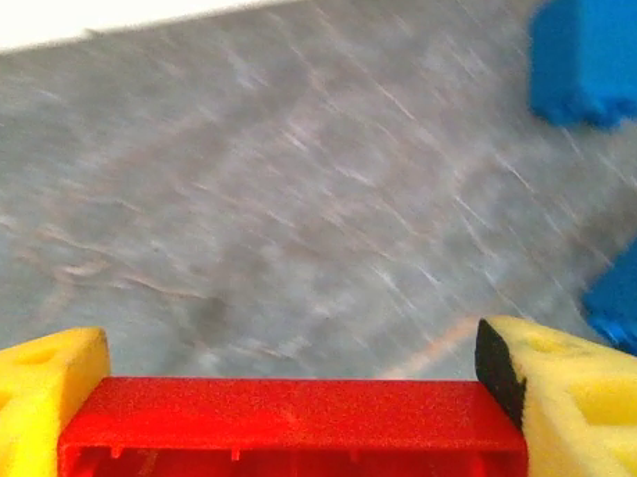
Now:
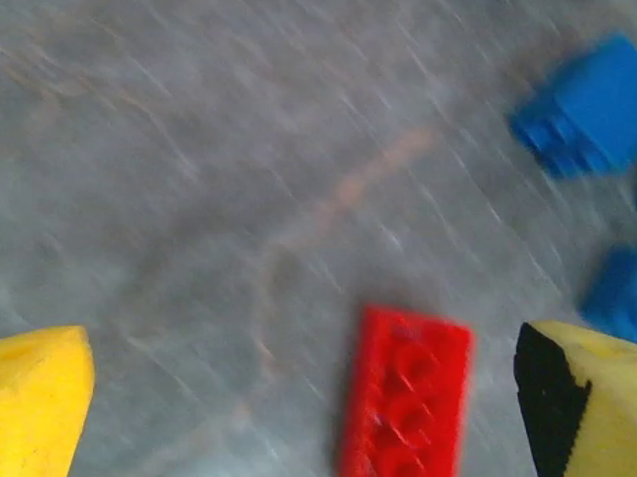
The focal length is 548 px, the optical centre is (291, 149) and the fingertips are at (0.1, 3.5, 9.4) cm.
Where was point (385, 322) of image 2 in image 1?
out of view
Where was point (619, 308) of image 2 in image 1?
out of view
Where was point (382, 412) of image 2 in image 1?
out of view
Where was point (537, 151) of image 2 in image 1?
[615, 343]
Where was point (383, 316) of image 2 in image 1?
out of view
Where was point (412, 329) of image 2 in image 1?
out of view
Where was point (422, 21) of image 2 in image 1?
[477, 182]
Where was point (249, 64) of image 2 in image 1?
[277, 238]
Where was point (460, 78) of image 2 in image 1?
[521, 249]
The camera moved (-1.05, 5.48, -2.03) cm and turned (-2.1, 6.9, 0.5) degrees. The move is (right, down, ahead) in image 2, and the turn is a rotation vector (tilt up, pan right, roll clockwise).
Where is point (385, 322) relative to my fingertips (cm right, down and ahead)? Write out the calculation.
Match in image 1: out of view, so can't triangulate
Depth ≈ 17.7 cm
Right of the camera = (x − centre x) × depth ÷ focal length = (385 − 291) × 17.7 ÷ 548 = 3.0 cm
Down from the camera = (y − centre y) × depth ÷ focal length = (322 − 149) × 17.7 ÷ 548 = 5.6 cm
Offset = (right, down, depth) − fingertips = (3.0, 5.6, 17.7) − (0.1, 3.5, 9.4) = (2.9, 2.1, 8.3) cm
If I closed now, would that point be between the fingertips? no
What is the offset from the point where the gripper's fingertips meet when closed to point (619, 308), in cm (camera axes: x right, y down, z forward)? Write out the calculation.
Match in image 1: out of view, so can't triangulate
Depth ≈ 19.4 cm
Right of the camera ≈ 11.8 cm
Down from the camera ≈ 5.7 cm
Offset = (right, down, depth) − fingertips = (11.8, 5.7, 19.4) − (0.1, 3.5, 9.4) = (11.7, 2.2, 10.0) cm
If I closed now, would that point be between the fingertips? no
